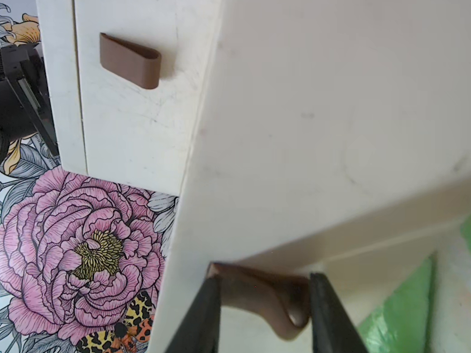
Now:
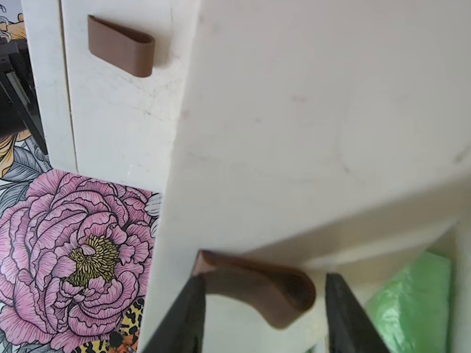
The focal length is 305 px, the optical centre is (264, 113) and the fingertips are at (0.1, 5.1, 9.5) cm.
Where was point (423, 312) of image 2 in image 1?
[405, 307]
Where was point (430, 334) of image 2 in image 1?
[411, 326]
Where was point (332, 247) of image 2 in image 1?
[332, 251]
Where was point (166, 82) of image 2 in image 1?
[171, 93]
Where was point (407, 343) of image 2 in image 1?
[389, 334]
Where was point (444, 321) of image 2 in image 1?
[425, 315]
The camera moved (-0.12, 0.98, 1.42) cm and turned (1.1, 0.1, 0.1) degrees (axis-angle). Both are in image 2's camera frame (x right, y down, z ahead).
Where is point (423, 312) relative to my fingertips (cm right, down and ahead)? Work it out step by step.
Match in image 1: (405, 307)
Lens distortion: small
Without the rotation = (405, 307) rotated by (-1.1, -0.1, -0.1) degrees = (406, 315)
Parallax in x = 406 - 423 = -17 px
Pixels from centre = 406 - 264 = 142 px
Depth = (focal length * move right - pixels from centre * move ahead) / parallax = (305 * (-0.12) - 142 * 1.42) / (-17) = (-36.6 - 201.64) / (-17) = -238.24 / (-17) = 14.0 cm
Right of the camera: about 7.3 cm
Down from the camera: about 8.5 cm
Offset = (right, down, depth) - fingertips = (7.3, 8.5, 14.0) - (0.1, 5.1, 9.5) = (7.2, 3.4, 4.5) cm
Between the fingers? no
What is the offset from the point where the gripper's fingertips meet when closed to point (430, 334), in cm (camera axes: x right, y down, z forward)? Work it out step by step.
Match in image 1: (411, 326)
Lens distortion: small
Without the rotation = (411, 326) rotated by (-1.1, -0.1, -0.1) degrees = (413, 334)
Parallax in x = 413 - 430 = -17 px
Pixels from centre = 413 - 264 = 149 px
Depth = (focal length * move right - pixels from centre * move ahead) / parallax = (305 * (-0.12) - 149 * 1.42) / (-17) = (-36.6 - 211.58) / (-17) = -248.18 / (-17) = 14.6 cm
Right of the camera: about 8.0 cm
Down from the camera: about 9.9 cm
Offset = (right, down, depth) - fingertips = (8.0, 9.9, 14.6) - (0.1, 5.1, 9.5) = (7.9, 4.8, 5.1) cm
Between the fingers? no
